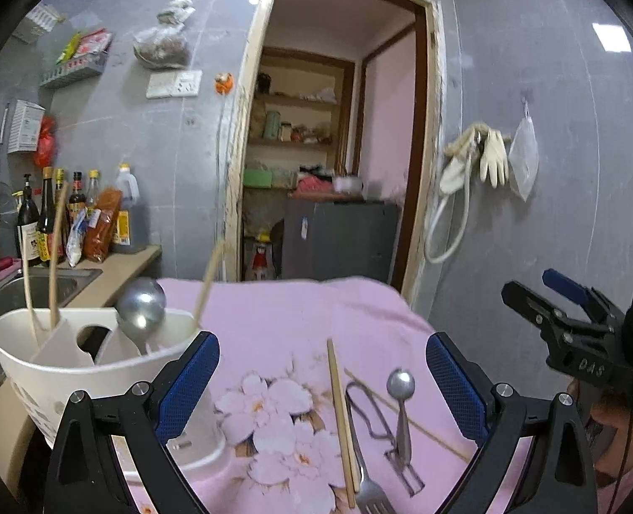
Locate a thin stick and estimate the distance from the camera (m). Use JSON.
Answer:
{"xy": [423, 430], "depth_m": 0.198}

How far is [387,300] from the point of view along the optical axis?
1.503 feet

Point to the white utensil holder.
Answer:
(46,373)

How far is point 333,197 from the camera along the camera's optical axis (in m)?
1.290

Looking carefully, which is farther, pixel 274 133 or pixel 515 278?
pixel 274 133

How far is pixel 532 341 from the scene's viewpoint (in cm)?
55.1

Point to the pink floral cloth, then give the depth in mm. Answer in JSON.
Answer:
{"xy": [276, 314], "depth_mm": 397}

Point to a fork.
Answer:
(372, 496)

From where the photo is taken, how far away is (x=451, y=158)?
85.3 centimetres

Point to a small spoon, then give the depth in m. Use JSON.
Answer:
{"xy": [400, 393], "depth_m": 0.251}

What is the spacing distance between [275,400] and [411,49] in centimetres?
175.0

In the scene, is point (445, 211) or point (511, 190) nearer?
point (511, 190)

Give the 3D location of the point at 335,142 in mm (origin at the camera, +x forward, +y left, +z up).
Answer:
(2006, -155, 963)

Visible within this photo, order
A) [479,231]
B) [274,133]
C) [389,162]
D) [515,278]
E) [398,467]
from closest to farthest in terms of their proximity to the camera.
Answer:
[398,467] < [515,278] < [479,231] < [389,162] < [274,133]

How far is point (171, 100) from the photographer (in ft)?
1.882

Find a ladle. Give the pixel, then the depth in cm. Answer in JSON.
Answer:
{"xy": [140, 306], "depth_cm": 14.3}

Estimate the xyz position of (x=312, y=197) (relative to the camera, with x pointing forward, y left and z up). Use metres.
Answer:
(1.299, 0.020, 0.303)

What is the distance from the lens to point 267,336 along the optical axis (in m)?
0.341

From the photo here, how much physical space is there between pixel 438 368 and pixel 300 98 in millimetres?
2195

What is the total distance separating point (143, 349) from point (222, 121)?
2.335ft

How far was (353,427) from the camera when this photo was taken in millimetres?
210

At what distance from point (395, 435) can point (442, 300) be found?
3.023ft

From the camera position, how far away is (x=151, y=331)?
0.460 ft
